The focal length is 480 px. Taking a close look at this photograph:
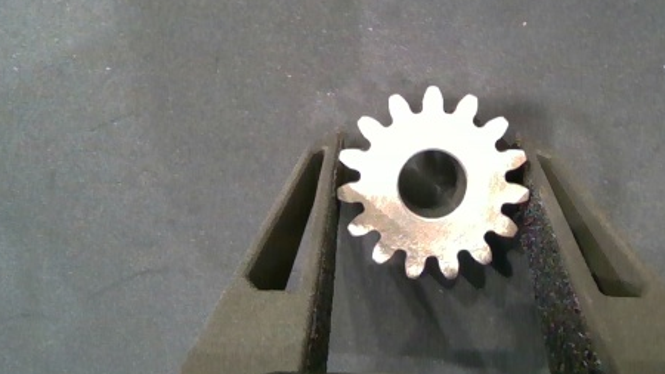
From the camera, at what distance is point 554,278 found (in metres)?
0.087

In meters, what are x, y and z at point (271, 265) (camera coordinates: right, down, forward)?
(-0.011, 0.014, 0.087)

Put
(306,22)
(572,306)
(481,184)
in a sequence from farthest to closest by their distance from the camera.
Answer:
(306,22), (481,184), (572,306)

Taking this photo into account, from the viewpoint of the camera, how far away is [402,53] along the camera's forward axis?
12.8cm

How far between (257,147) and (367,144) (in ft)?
0.100

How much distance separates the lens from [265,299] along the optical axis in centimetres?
7.6

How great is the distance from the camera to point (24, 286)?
148mm

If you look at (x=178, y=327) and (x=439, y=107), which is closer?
(x=439, y=107)

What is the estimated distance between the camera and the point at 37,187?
0.145 meters

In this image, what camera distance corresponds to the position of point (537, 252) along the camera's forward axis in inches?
3.98

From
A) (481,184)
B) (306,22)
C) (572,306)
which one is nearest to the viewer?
(572,306)

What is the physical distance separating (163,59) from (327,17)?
1.86 inches

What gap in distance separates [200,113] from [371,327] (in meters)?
0.077

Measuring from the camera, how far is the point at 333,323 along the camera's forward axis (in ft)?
0.449

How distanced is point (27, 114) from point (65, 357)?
7.0cm

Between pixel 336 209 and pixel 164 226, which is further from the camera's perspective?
pixel 164 226

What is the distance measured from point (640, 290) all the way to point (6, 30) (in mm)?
169

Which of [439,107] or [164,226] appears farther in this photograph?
[164,226]

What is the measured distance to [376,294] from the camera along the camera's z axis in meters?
0.135

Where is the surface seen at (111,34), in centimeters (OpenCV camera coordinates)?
(-6.1, -4.3, 13.9)

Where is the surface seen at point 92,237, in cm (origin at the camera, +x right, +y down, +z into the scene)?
(-6.7, 1.4, 14.4)

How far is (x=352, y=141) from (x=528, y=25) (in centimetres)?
5.7

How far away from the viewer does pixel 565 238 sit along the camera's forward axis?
0.279 feet
